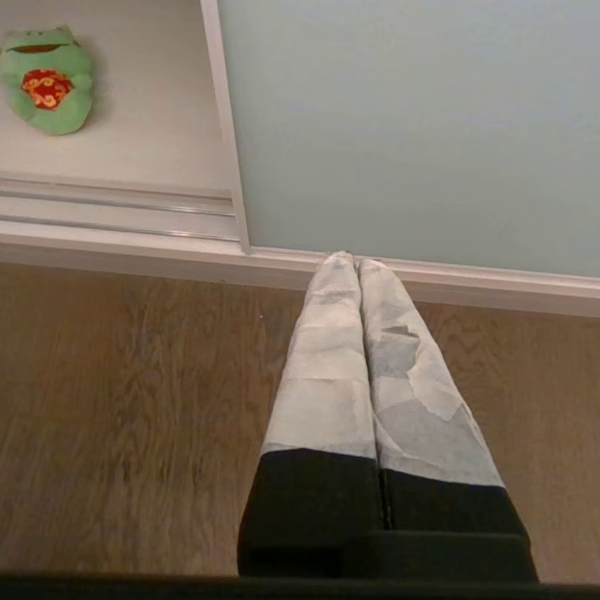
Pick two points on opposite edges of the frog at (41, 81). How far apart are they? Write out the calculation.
True span ≈ 11.9 cm
Endpoints: (5, 85), (92, 77)
Span in the image = √((92 - 5)² + (85 - 77)²) = 87 px
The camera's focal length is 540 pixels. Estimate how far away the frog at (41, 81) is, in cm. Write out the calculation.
Depth = focal length × true span / span in the image = 540 × 11.9 / 87 = 73.9 cm
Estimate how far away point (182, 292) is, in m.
0.768
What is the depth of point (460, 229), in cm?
63.1
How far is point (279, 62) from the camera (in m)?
0.448
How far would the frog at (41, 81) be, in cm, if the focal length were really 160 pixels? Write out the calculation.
Depth = focal length × true span / span in the image = 160 × 11.9 / 87 = 21.9 cm
